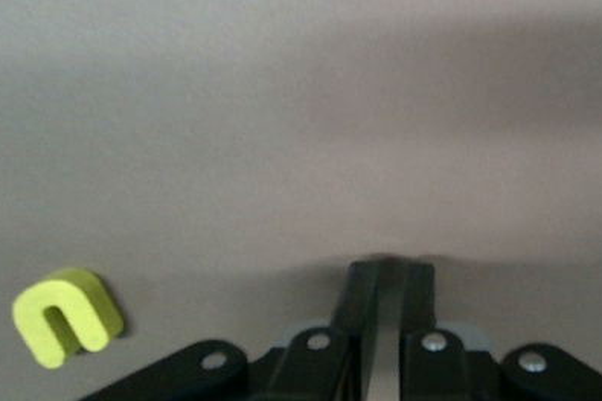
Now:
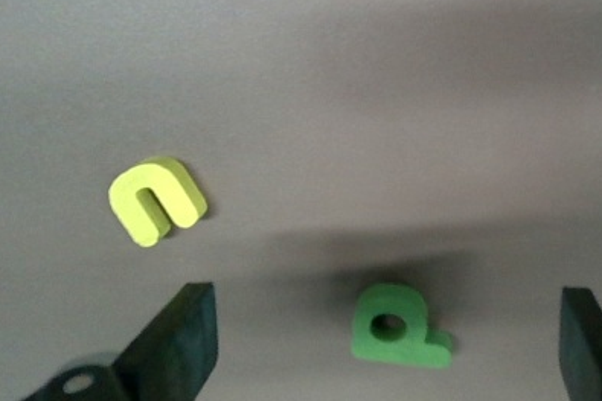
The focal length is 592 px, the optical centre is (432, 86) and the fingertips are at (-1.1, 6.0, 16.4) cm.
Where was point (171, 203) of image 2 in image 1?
[80, 324]
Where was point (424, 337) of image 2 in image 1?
out of view
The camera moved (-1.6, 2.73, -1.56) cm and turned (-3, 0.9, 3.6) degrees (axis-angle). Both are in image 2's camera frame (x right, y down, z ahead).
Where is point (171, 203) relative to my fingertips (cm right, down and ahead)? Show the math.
Match in image 1: (80, 324)
Lens distortion: small
Without the rotation = (80, 324) rotated by (3, -0.9, -3.6) degrees = (89, 312)
Parallax in y = 312 − 203 = 109 px
Pixels from centre = 312 − 86 = 226 px
Depth = (focal length × move down − pixels from centre × move ahead) / parallax = (592 × 2.73 − 226 × (-1.56)) / 109 = (1616.16 − (-352.56)) / 109 = 1968.72 / 109 = 18.1 cm
Right of the camera = (x − centre x) × depth / focal length = (171 − 432) × 18.1 / 592 = -8.0 cm
Down from the camera = (y − centre y) × depth / focal length = (203 − 86) × 18.1 / 592 = 3.6 cm
Offset = (right, down, depth) − fingertips = (-8.0, 3.6, 18.1) − (-1.1, 6.0, 16.4) = (-6.9, -2.4, 1.7) cm
Is that point where the fingertips would close? no
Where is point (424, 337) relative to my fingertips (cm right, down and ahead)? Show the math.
Match in image 1: out of view, so can't triangulate
Depth by eye ≈ 18.7 cm
Right of the camera = (x − centre x) × depth / focal length = (424 − 432) × 18.7 / 592 = -0.3 cm
Down from the camera = (y − centre y) × depth / focal length = (337 − 86) × 18.7 / 592 = 7.9 cm
Offset = (right, down, depth) − fingertips = (-0.3, 7.9, 18.7) − (-1.1, 6.0, 16.4) = (0.8, 1.9, 2.3) cm
Is that point where the fingertips would close? no
